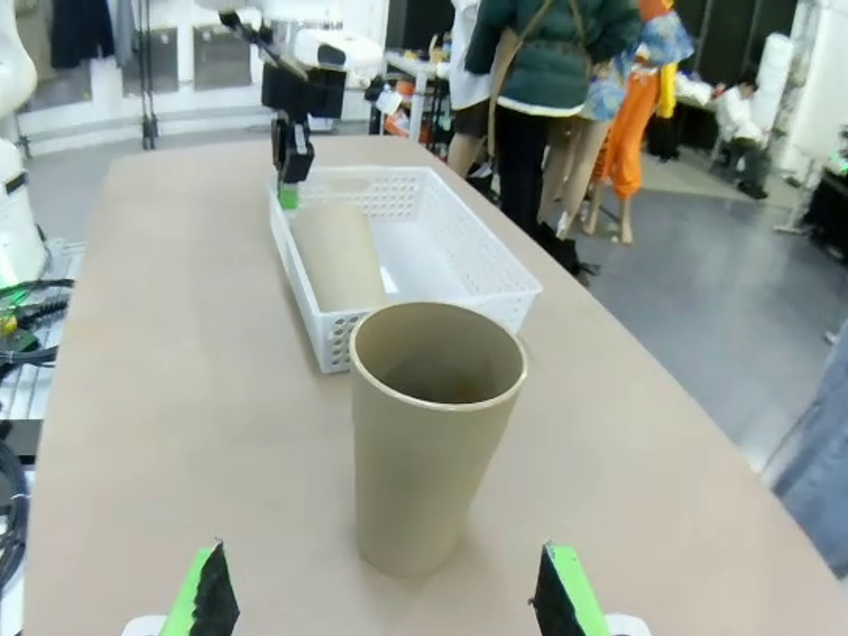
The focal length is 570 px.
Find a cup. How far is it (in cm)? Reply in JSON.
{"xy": [440, 370], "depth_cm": 31.9}
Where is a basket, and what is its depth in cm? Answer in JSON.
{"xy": [440, 256], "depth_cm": 68.2}
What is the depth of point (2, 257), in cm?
74.5
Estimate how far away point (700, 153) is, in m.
4.992
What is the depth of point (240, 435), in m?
0.434
